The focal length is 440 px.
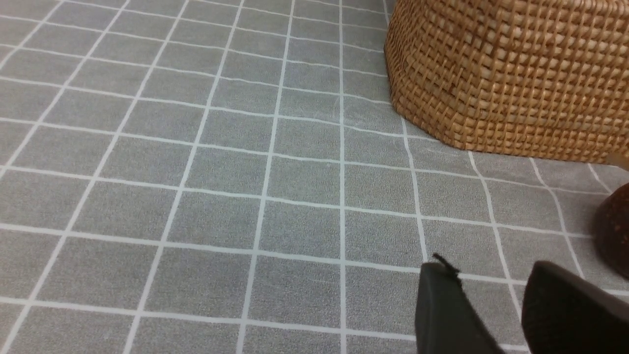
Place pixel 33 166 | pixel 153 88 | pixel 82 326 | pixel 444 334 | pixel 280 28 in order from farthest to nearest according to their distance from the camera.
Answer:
pixel 280 28 → pixel 153 88 → pixel 33 166 → pixel 82 326 → pixel 444 334

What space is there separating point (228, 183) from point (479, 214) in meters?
0.157

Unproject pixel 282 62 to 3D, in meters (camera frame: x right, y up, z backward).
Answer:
(-0.029, 0.099, -0.368)

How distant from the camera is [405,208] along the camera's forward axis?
273 millimetres

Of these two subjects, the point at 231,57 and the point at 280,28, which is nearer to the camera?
the point at 231,57

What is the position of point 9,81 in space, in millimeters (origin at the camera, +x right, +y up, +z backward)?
(-202, 66, -293)

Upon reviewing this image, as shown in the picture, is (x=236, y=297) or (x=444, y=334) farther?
(x=236, y=297)

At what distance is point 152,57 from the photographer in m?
0.340

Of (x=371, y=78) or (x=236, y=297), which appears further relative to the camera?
(x=371, y=78)

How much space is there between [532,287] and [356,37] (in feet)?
1.149

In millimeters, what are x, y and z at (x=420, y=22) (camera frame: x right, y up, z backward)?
(71, 109, -304)

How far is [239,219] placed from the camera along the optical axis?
245mm

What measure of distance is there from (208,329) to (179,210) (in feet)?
0.235

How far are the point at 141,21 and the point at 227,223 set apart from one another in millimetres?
229

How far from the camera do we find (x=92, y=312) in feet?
0.637

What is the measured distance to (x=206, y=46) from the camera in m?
0.365

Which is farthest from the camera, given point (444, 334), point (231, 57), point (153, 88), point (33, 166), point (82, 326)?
point (231, 57)

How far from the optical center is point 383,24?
0.452 meters

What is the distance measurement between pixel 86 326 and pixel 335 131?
7.65 inches

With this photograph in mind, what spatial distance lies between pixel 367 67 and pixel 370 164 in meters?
0.127

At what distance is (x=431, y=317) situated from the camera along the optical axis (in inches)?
3.46

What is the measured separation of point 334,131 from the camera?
1.034 feet

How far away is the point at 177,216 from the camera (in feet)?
0.784
